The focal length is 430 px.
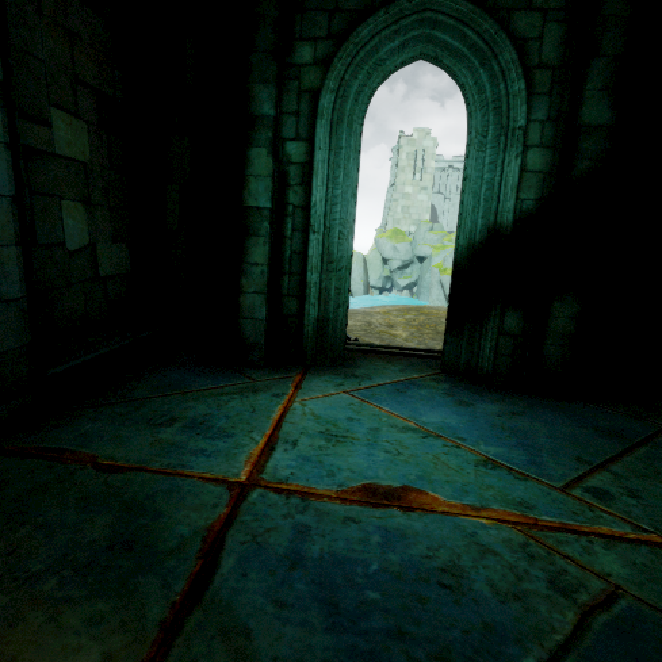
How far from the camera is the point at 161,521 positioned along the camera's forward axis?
2465 mm

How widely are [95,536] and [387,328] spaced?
11.7m

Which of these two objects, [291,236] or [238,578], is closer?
[238,578]

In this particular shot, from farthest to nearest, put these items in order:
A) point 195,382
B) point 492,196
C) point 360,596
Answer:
1. point 492,196
2. point 195,382
3. point 360,596

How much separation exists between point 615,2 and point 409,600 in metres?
5.77

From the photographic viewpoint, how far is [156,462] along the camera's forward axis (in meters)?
3.07

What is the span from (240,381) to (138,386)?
1065mm

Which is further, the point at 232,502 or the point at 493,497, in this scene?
the point at 493,497

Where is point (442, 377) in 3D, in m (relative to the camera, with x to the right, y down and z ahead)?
(1.39, 0.58, 5.62)

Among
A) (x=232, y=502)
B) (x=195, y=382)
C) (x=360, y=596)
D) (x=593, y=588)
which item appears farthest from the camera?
(x=195, y=382)

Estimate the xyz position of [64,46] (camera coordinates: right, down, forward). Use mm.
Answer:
(-2968, -3155, 4526)

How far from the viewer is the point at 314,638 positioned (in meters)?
1.86

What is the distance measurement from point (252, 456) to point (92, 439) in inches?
49.7

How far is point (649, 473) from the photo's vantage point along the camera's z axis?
3556 mm

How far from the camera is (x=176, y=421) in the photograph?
373 cm

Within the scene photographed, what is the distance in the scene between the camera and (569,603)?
219 cm

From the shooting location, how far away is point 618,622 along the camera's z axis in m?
2.11

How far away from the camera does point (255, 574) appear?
2.17 m

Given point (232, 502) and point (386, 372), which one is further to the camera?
point (386, 372)

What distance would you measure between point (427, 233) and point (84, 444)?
55.6m

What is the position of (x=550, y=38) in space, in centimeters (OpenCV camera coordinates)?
(234, -314, 463)

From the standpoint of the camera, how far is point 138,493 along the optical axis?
2702 millimetres

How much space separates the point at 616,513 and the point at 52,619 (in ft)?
10.6
